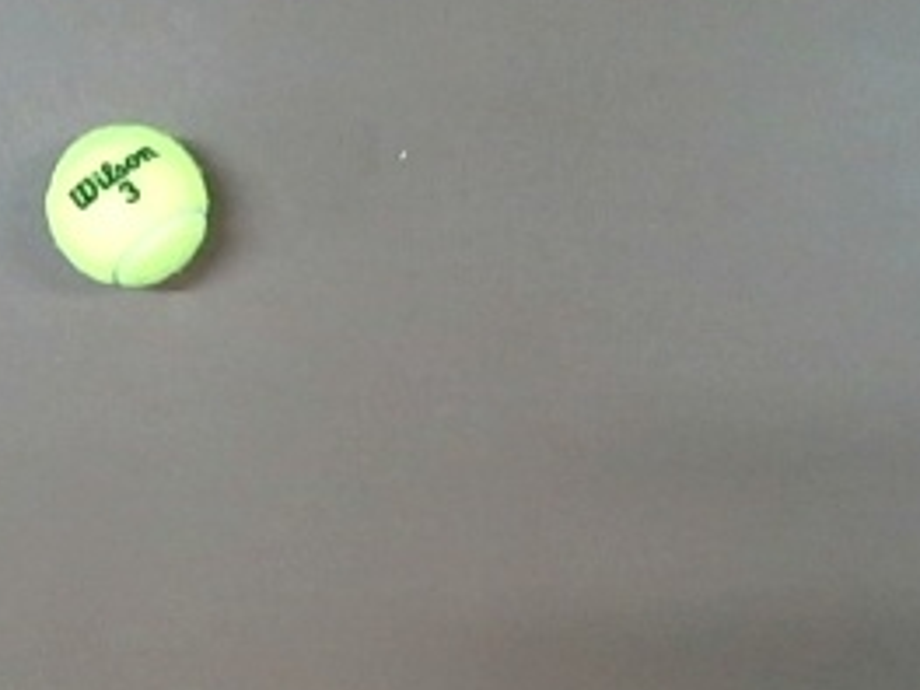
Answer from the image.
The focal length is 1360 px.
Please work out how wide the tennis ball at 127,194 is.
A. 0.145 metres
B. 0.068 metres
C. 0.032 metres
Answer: B.
